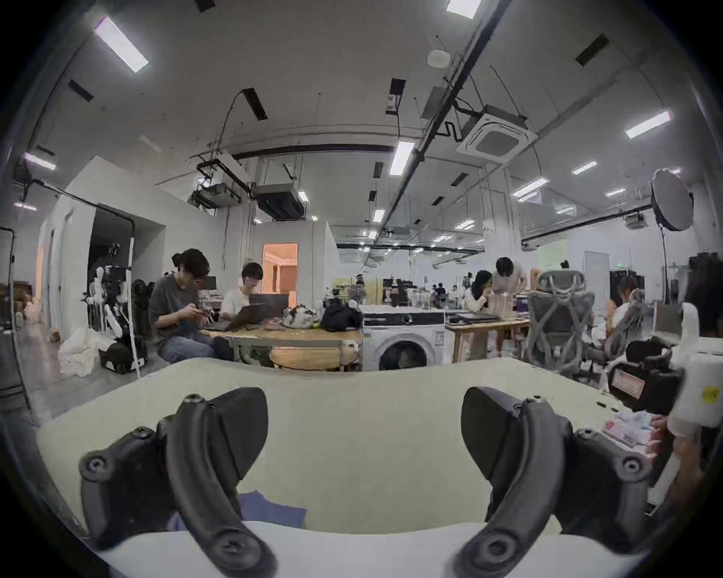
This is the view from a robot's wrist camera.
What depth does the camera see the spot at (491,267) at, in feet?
20.2

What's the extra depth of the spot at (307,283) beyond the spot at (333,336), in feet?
16.5

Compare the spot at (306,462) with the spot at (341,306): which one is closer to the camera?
spot at (306,462)

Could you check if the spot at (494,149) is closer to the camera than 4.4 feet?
nope

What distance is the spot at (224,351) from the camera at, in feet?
4.2

